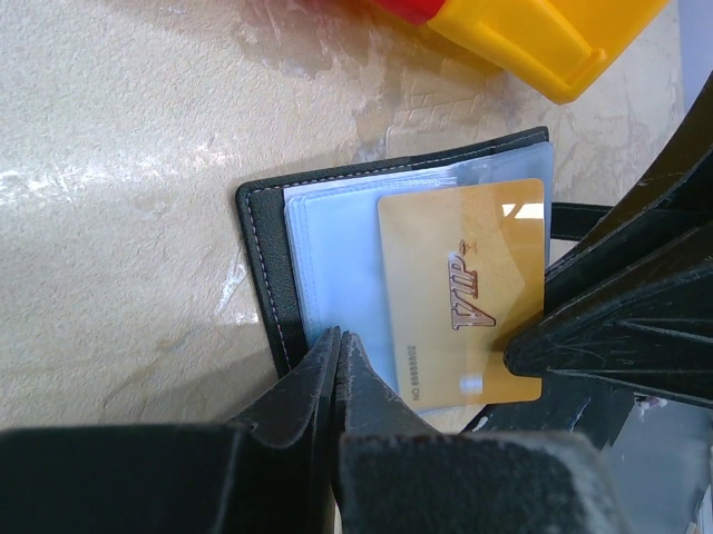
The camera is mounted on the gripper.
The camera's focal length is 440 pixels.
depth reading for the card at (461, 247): 14.0 centimetres.
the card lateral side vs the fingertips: Right.
